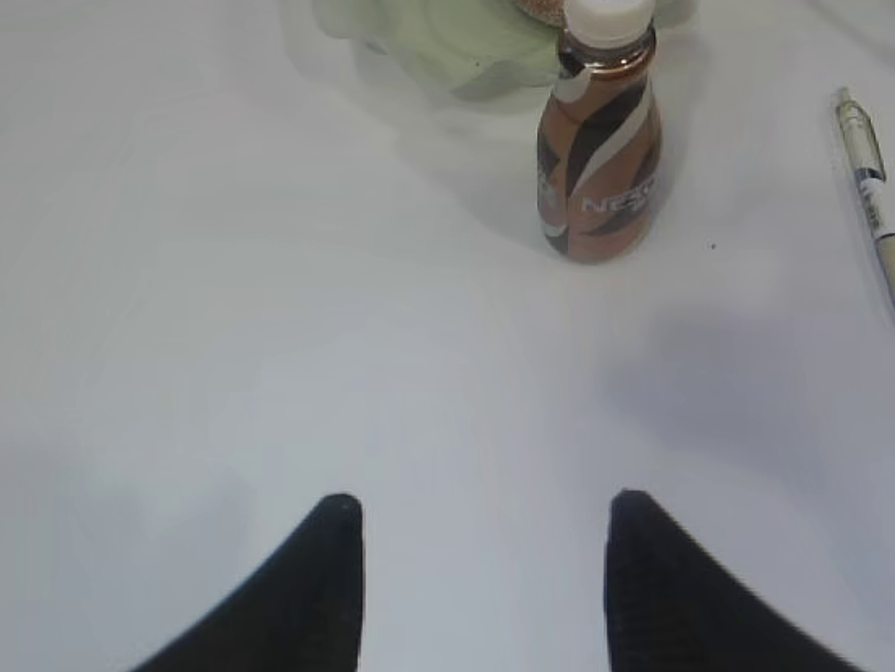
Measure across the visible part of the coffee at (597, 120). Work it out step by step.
Physical span ≈ 5.0 cm
Opposite edges: (539, 120), (659, 120)
Span in the image = 659 - 539 = 120 px
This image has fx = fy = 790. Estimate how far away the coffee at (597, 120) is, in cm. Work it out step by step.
Depth = focal length * physical span / span in the image = 790 * 5.0 / 120 = 32.9 cm
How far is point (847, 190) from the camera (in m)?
0.422
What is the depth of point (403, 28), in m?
0.487
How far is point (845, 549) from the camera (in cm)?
35.8
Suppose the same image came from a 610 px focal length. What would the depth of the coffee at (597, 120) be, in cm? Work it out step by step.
Depth = focal length * physical span / span in the image = 610 * 5.0 / 120 = 25.4 cm
